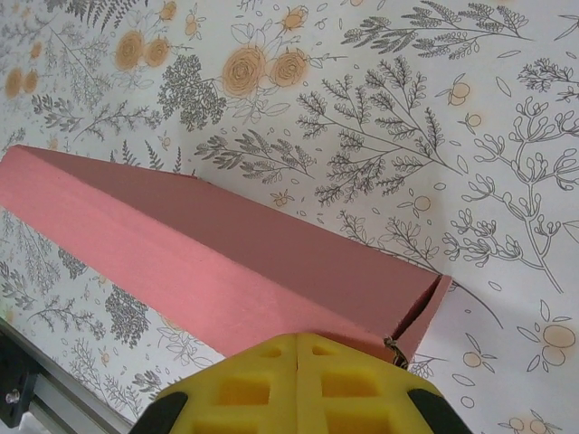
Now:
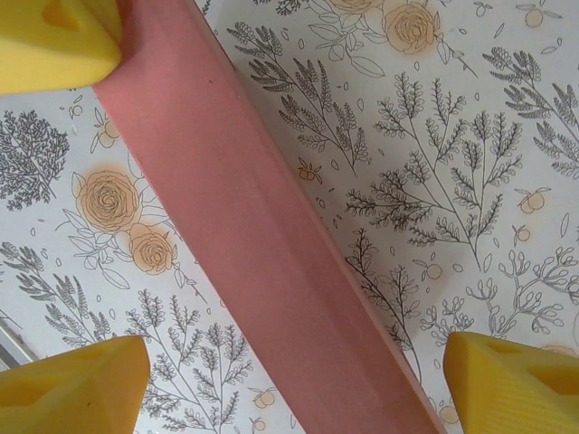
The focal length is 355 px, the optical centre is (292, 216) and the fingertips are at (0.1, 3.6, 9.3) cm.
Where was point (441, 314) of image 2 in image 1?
[459, 234]
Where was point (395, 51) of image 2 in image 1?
[287, 87]
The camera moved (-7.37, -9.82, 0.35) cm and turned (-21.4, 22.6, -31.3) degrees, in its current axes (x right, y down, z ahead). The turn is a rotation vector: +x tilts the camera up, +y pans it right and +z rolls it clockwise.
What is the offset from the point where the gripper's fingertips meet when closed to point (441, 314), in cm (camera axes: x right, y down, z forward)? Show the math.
In image 1: (459, 234)
Lens distortion: small
With the camera's turn undone = (459, 234) rotated by (21.4, -22.6, 31.3) degrees = (318, 150)
Disparity in y = 150 - 314 = -164 px
Pixels from centre = 150 - 216 = -66 px
Depth = (focal length × move down - pixels from centre × move ahead) / disparity = (355 × (-9.82) - (-66) × 0.35) / (-164) = (-3486.1 - (-23.1)) / (-164) = -3463 / (-164) = 21.1 cm
Right of the camera = (x - centre x) × depth / focal length = (441 - 292) × 21.1 / 355 = 8.9 cm
Down from the camera = (y - centre y) × depth / focal length = (314 - 216) × 21.1 / 355 = 5.8 cm
Offset = (right, down, depth) - fingertips = (8.9, 5.8, 21.1) - (0.1, 3.6, 9.3) = (8.8, 2.2, 11.8) cm
Between the fingers? no
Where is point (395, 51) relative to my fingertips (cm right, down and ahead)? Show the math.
In image 1: (287, 87)
Lens distortion: small
With the camera's turn undone = (287, 87) rotated by (21.4, -22.6, 31.3) degrees = (262, -123)
Disparity in y = -123 - 51 = -174 px
Pixels from centre = -123 - 216 = -339 px
Depth = (focal length × move down - pixels from centre × move ahead) / disparity = (355 × (-9.82) - (-339) × 0.35) / (-174) = (-3486.1 - (-118.65)) / (-174) = -3367.45 / (-174) = 19.4 cm
Right of the camera ≈ 5.7 cm
Down from the camera ≈ -9.2 cm
Offset = (right, down, depth) - fingertips = (5.7, -9.2, 19.4) - (0.1, 3.6, 9.3) = (5.6, -12.8, 10.1) cm
Between the fingers? no
